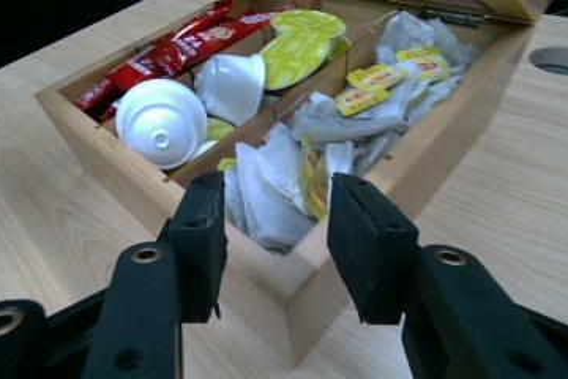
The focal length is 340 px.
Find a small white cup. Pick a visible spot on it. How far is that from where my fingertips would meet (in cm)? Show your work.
Where the fingertips would meet: pixel (277, 209), depth ≈ 11.2 cm
Small white cup: pixel (231, 75), depth ≈ 20.3 cm
Forward = object depth − fingertip depth = 20.3 − 11.2 = 9.1 cm
Right of the fingertips ≈ -2.0 cm
Down from the fingertips ≈ -7.4 cm
Distance = √(forward² + right² + down²) = √(9.1² + (-2.0)² + (-7.4)²) = 11.9 cm
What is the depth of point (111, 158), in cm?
18.1
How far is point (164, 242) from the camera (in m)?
0.07
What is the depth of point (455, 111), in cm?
16.3
